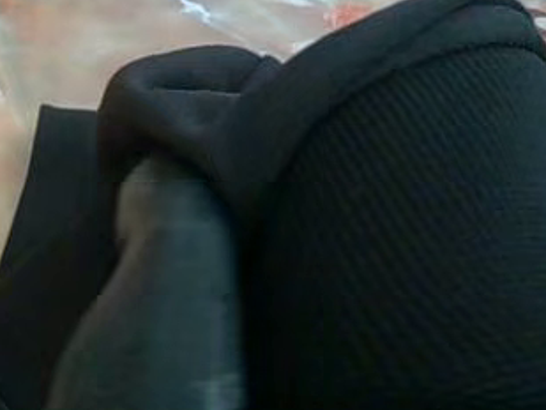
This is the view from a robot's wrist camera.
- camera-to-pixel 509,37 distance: 83 millimeters.
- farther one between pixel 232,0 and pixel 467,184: Pixel 232,0.
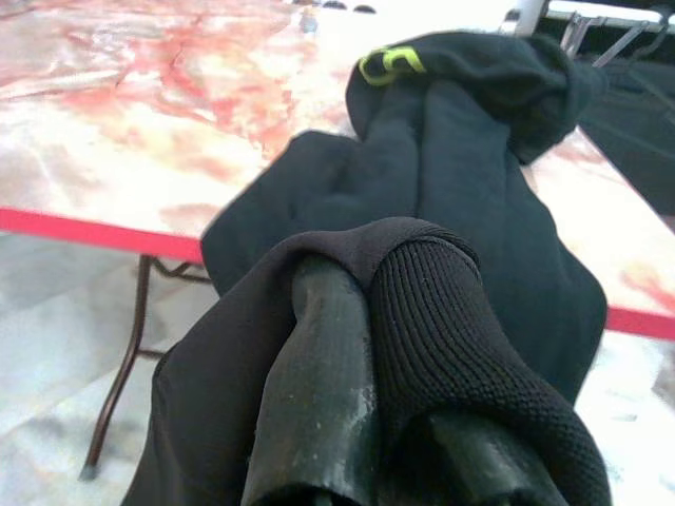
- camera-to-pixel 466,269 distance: 77 millimeters.
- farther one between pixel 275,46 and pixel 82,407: Pixel 82,407.
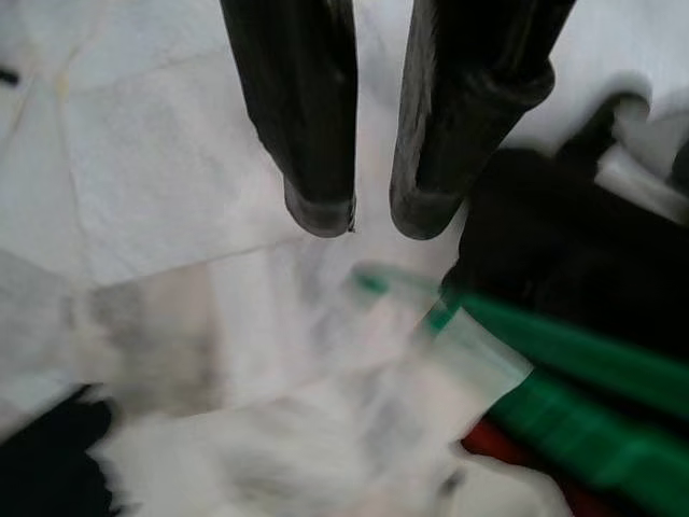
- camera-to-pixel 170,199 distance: 702 millimeters.
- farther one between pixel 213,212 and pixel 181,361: Pixel 181,361.
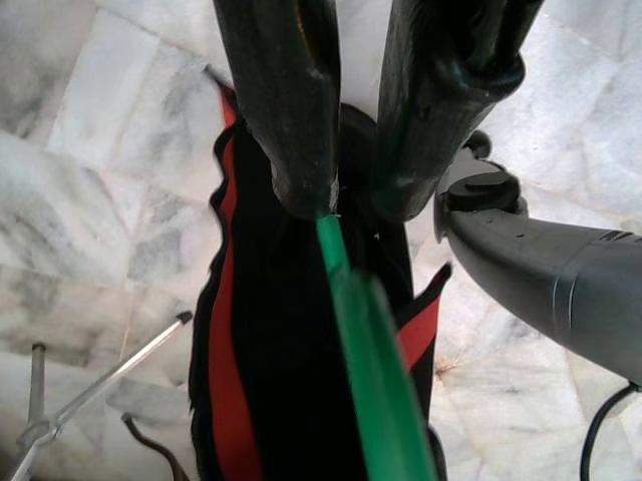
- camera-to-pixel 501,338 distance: 938 millimeters.
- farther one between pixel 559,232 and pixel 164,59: Pixel 164,59.
